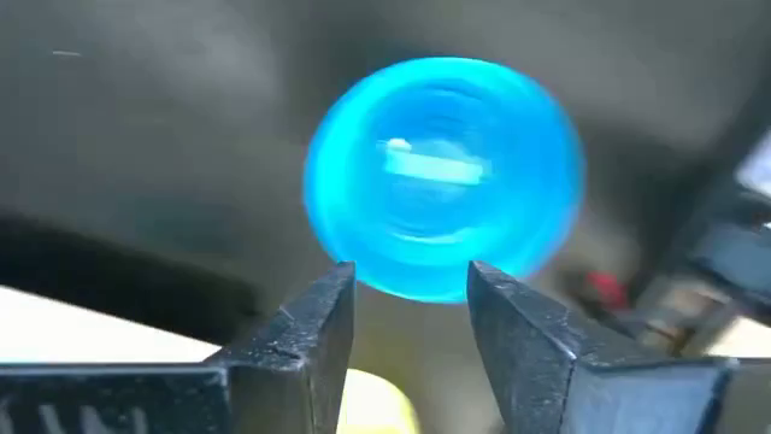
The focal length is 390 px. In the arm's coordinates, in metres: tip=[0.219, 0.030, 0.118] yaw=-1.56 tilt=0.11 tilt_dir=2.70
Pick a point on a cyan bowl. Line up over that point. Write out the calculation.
Cyan bowl: pixel (445, 180)
Spot straight below the gripper: (415, 157)
Offset right in the picture: about 0.017 m
Offset up in the picture: about -0.013 m
Picture right, in the arm's axes = (cos(yaw), sin(yaw)) = (cos(-1.56), sin(-1.56)) = (0.011, -1.000)
Picture up, in the arm's axes = (-sin(yaw), cos(yaw)) = (1.000, 0.011)
Move = offset right * picture right + offset up * picture up = 0.017 * (0.011, -1.000) + (-0.013) * (1.000, 0.011) = (-0.013, -0.017) m
New position = tip + move = (0.219, 0.030) + (-0.013, -0.017) = (0.206, 0.013) m
Length of the move = sqrt((-0.013)^2 + (-0.017)^2) = 0.021 m
Lined up before the move (within 0.02 m)? 0.021 >= 0.02, so no
